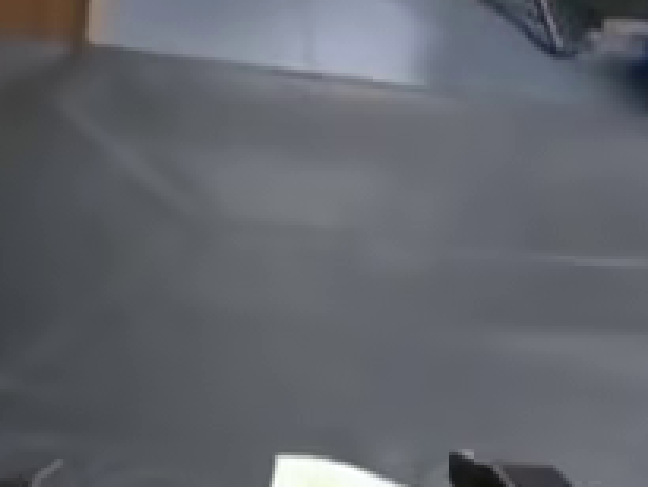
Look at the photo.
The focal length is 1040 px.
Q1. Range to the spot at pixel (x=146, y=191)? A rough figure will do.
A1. about 31 centimeters

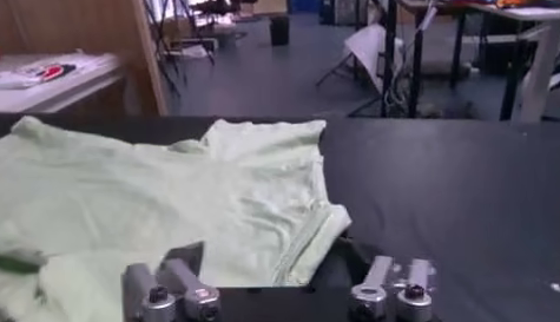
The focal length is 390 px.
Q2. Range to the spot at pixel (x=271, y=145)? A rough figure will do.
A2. about 51 centimeters

